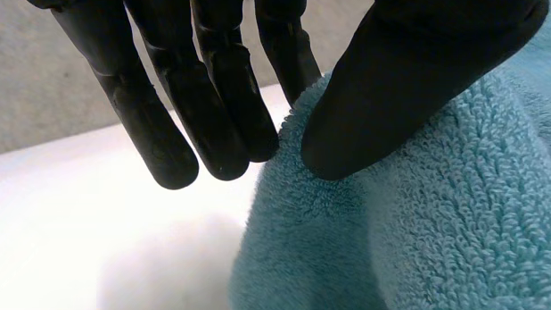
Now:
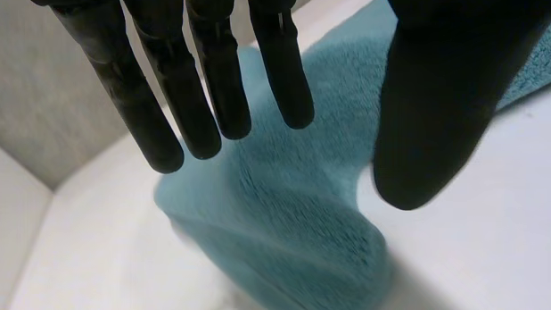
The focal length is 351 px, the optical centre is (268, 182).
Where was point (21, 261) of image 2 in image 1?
out of view
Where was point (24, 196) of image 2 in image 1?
out of view
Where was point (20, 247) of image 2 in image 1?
out of view
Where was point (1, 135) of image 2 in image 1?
out of view
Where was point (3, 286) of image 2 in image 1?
out of view
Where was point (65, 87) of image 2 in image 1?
out of view
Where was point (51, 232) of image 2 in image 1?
out of view
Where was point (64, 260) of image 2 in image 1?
out of view
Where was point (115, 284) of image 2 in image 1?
out of view
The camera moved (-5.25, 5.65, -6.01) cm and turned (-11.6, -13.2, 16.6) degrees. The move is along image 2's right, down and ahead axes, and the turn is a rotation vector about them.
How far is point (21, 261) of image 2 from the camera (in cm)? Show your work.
Match in image 1: out of view, so can't triangulate
Depth ≈ 49.1 cm
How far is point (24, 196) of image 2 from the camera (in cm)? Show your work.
Match in image 1: out of view, so can't triangulate
Depth ≈ 59.9 cm
